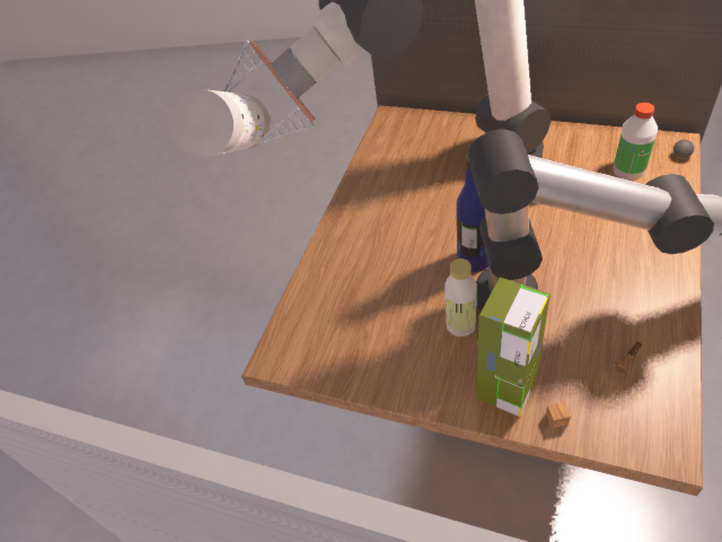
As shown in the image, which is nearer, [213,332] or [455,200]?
[455,200]

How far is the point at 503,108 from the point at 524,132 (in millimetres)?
61

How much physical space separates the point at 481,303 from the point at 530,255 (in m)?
0.142

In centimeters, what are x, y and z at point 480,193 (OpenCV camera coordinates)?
(15.2, -9.8, 78.5)

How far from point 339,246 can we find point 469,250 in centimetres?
25.4

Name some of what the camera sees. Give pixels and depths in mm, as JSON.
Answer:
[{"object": "block", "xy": [557, 414], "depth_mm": 855}, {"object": "box", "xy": [510, 344], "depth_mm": 766}, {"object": "bottle", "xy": [460, 299], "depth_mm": 914}, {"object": "ball", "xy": [683, 149], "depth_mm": 1157}]

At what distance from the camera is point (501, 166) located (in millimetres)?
766

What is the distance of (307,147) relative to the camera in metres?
2.722

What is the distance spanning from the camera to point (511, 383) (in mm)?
831

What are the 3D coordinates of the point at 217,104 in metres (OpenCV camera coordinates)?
(-0.164, -0.190, 0.705)

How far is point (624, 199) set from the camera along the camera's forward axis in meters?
0.814

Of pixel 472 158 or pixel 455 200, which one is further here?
pixel 455 200

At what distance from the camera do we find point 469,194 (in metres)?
0.950

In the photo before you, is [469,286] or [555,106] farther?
[555,106]

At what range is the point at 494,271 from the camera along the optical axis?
904 millimetres

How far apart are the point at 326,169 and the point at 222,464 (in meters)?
2.249

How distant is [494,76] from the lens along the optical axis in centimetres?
106.1

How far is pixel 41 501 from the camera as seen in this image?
180.3cm
